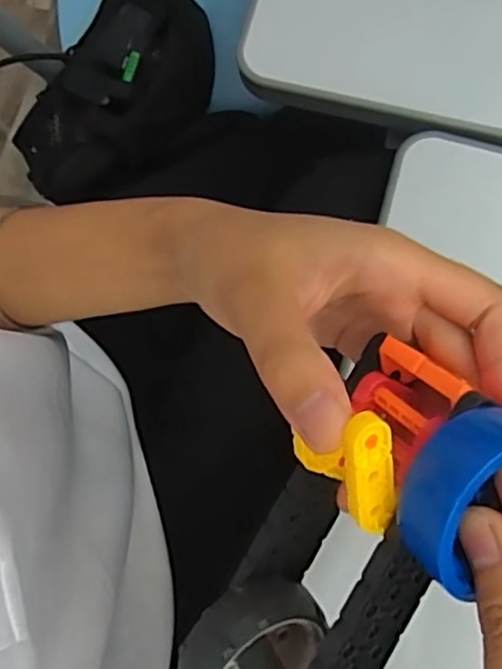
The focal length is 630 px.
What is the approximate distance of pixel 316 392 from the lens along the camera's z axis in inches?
7.04

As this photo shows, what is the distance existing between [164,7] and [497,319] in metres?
0.589

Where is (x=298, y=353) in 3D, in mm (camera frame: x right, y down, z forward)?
(14, 4, 182)

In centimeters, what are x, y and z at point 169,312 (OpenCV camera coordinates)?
(-5.5, -1.9, 46.3)

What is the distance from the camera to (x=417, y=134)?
35.3 centimetres

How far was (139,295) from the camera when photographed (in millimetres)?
296

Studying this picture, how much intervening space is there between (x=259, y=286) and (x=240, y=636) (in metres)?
0.106

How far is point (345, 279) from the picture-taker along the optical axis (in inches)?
8.43

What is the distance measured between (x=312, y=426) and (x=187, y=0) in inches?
24.10

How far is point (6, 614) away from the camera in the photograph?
0.240 meters

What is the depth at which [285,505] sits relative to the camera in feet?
0.750

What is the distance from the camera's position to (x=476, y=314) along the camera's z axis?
205 mm

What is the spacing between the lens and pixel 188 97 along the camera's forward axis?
0.618 meters

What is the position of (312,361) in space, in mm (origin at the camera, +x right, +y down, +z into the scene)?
(19, 7, 181)

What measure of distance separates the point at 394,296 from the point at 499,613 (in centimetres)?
9.8

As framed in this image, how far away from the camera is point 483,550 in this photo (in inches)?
6.67
